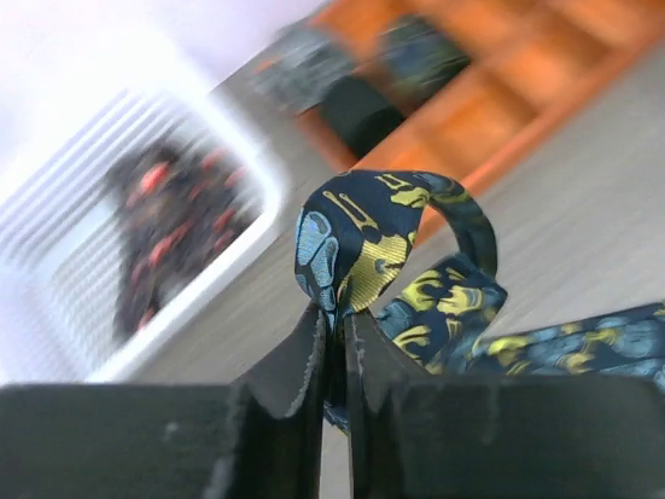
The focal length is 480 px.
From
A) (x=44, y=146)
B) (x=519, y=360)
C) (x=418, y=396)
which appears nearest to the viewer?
(x=418, y=396)

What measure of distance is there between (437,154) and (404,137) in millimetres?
39

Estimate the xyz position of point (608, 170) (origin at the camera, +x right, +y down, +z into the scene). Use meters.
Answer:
(0.258, -0.073, 0.429)

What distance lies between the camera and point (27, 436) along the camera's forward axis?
32 mm

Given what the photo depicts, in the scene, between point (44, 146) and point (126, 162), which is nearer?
point (44, 146)

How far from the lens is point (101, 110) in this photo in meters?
0.51

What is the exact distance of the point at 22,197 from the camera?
52.5 centimetres

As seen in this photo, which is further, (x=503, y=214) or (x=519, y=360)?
(x=503, y=214)

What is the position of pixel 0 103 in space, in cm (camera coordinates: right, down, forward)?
(-32.1, -14.2, 46.5)

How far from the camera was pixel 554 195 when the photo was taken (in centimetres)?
43.9

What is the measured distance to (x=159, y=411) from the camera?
3.3 cm

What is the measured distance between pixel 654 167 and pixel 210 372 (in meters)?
0.47

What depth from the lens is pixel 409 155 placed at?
48.5 centimetres

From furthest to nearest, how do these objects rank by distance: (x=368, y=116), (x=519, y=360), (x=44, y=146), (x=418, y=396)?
(x=44, y=146) → (x=368, y=116) → (x=519, y=360) → (x=418, y=396)

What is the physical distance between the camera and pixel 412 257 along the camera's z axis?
0.47 meters

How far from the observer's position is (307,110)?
474 millimetres

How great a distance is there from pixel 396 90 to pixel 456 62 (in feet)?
0.20

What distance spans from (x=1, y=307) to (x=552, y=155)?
60.4cm

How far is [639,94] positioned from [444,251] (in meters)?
0.24

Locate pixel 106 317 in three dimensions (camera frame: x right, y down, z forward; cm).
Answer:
(-26.1, 7.8, 55.7)

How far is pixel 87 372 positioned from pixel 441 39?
0.52 m

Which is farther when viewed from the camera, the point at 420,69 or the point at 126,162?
the point at 126,162

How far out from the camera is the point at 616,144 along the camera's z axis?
1.417ft
